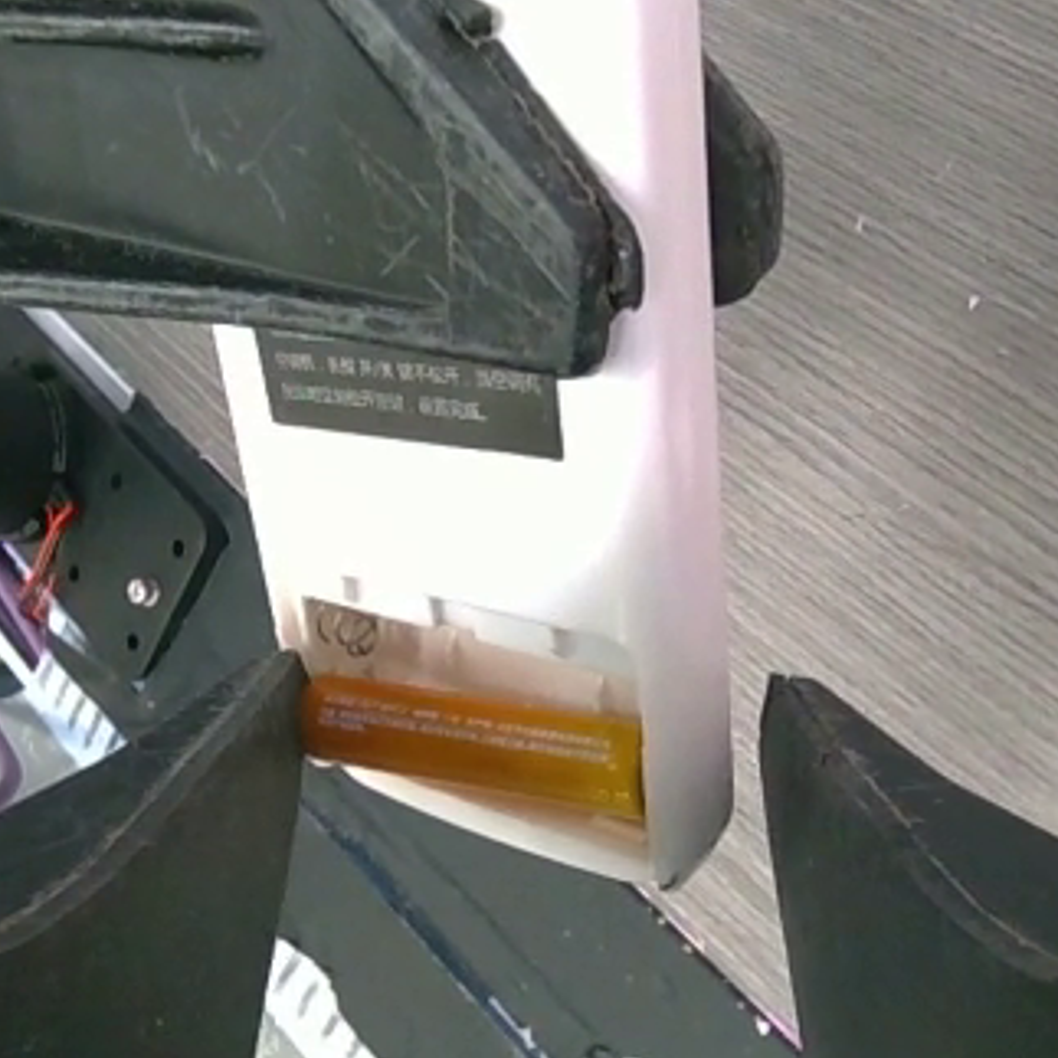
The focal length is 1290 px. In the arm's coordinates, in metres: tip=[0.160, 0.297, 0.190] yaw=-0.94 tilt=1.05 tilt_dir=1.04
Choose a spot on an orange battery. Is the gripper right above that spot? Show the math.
Orange battery: at (430, 735)
Where the gripper would land: (531, 694)
Error right in the picture ≈ 0.000 m
Error up in the picture ≈ -0.002 m
Picture right, in the arm's axes = (cos(yaw), sin(yaw)) = (cos(-0.94), sin(-0.94)) = (0.590, -0.808)
Picture up, in the arm's axes = (-sin(yaw), cos(yaw)) = (0.808, 0.590)
Move = error right × picture right + error up × picture up = 0.000 × (0.590, -0.808) + (-0.002) × (0.808, 0.590) = (-0.002, -0.001) m
Target = tip + move = (0.160, 0.297) + (-0.002, -0.001) = (0.158, 0.296) m
Distance to move = √((-0.002)² + (-0.001)²) = 0.002 m
Lined up (within 0.02 m)? 0.002 < 0.02, so yes
